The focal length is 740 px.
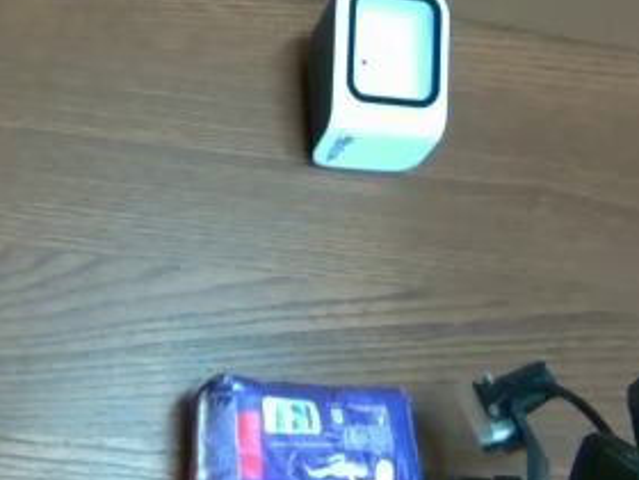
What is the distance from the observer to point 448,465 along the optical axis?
21.24 inches

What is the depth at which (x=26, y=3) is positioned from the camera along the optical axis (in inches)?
20.89

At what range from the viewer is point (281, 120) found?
0.583m

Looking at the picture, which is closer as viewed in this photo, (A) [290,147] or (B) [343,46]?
(B) [343,46]

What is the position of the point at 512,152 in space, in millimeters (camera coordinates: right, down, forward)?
(155, -74, 659)

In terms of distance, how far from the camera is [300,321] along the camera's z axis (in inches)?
20.96

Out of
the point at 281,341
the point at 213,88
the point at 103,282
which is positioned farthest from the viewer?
the point at 213,88

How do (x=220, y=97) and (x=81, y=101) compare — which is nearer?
(x=81, y=101)

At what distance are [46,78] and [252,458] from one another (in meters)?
0.305

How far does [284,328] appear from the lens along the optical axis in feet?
1.725

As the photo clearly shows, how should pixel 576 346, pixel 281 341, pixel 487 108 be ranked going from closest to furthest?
pixel 281 341, pixel 576 346, pixel 487 108

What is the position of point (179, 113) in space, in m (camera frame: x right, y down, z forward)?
(-0.106, -0.096, 0.550)

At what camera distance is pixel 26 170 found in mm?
488

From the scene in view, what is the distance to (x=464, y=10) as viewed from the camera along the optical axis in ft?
2.241

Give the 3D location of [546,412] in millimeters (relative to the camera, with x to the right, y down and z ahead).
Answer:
(159, 124, 585)

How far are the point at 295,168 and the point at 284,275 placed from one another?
0.286 ft

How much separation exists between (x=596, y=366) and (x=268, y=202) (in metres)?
0.280

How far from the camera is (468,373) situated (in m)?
0.570

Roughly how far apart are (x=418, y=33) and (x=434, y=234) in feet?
0.501

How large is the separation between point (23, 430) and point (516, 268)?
1.279 feet

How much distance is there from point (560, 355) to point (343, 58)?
27.7 centimetres

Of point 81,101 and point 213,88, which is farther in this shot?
point 213,88

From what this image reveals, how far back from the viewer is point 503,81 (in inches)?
26.89
